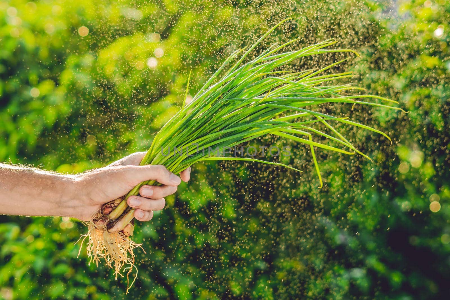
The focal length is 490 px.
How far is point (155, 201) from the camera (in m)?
0.560
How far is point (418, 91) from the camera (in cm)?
74.3
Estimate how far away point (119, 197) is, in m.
0.560
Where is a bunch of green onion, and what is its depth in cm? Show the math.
Pixel: (248, 120)
Edge pixels: (90, 237), (353, 52)
Size in pixels = sqrt((353 - 90)**2 + (237 - 52)**2) = 322 px
Real size ~ 34.0 cm
Depth = focal length * real size / size in pixels = 490 * 34.0 / 322 = 51.7 cm
